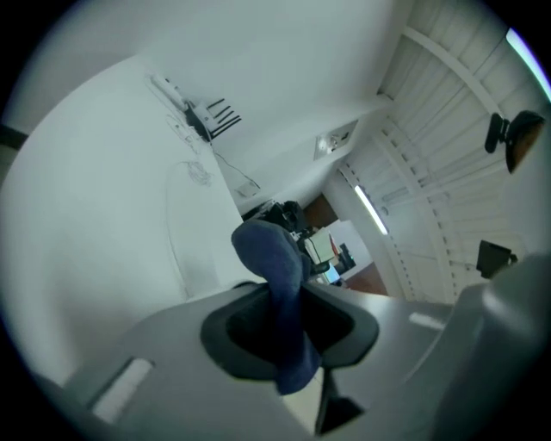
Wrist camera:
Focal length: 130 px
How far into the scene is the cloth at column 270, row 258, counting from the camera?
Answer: 9.6 cm
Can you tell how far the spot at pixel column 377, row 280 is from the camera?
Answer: 363.1 cm
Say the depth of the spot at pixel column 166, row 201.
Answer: 20.0 cm
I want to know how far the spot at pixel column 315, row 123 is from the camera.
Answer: 109.5 cm
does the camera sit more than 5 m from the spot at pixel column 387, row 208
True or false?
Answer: false
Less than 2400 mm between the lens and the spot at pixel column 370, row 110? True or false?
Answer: true
